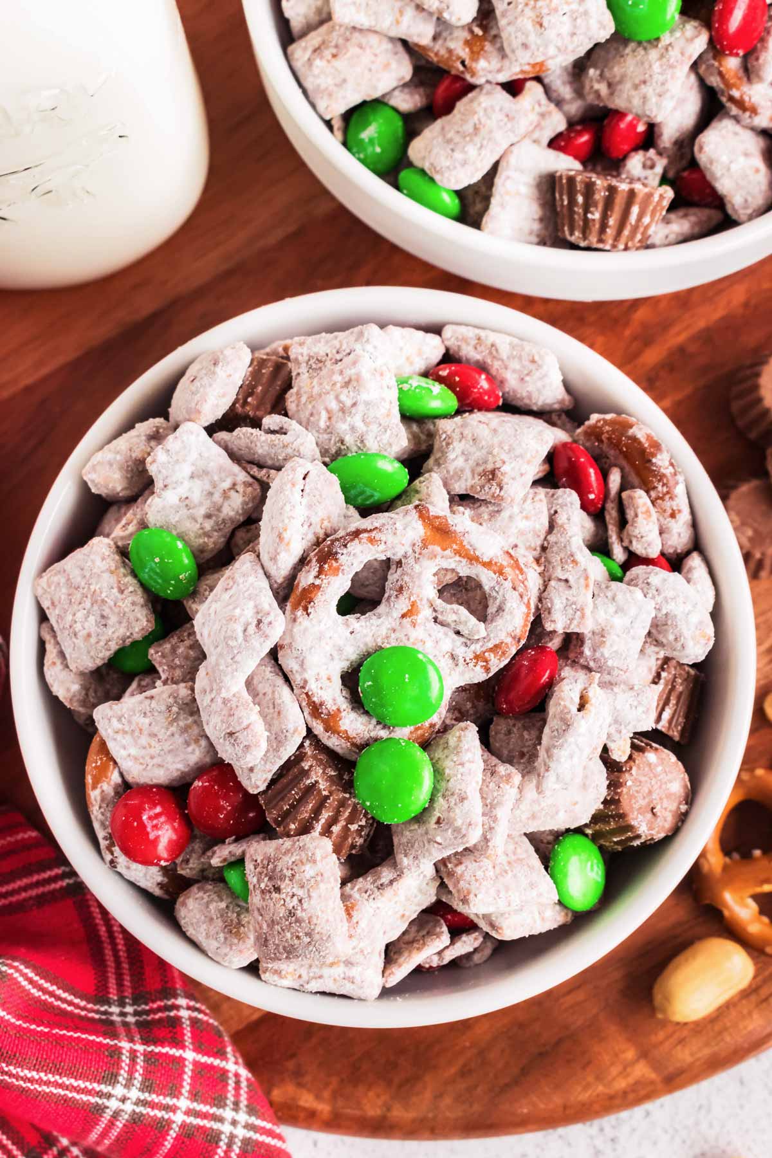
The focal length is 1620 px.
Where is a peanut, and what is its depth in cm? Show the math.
Pixel: (702, 980)
Edge pixels: (654, 1011), (744, 951)
Span in pixels = √((744 - 654)² + (1011 - 951)²) = 108 px
Physical span ≈ 2.3 cm
Depth = focal length · physical span / span in pixels = 1620 · 2.3 / 108 = 34.5 cm
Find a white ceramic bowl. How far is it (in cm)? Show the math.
Pixel: (630, 871)
Edge pixels: (34, 529), (716, 819)
Span in pixels = √((716 - 34)² + (819 - 529)²) = 741 px
Physical span ≈ 14.3 cm
Depth = focal length · physical span / span in pixels = 1620 · 14.3 / 741 = 31.3 cm
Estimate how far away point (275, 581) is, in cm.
28.3
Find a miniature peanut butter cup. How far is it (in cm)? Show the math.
Pixel: (317, 799)
Edge pixels: (285, 761), (361, 850)
Span in pixels = √((361 - 285)² + (850 - 761)²) = 117 px
Physical span ≈ 2.1 cm
Depth = focal length · physical span / span in pixels = 1620 · 2.1 / 117 = 29.1 cm
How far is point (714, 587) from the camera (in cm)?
31.7
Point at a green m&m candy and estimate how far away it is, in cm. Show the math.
Pixel: (394, 780)
Edge pixels: (392, 823), (395, 736)
Span in pixels = √((395 - 392)² + (823 - 736)²) = 87 px
Physical span ≈ 1.5 cm
Depth = focal length · physical span / span in pixels = 1620 · 1.5 / 87 = 27.9 cm
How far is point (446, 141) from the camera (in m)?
0.322
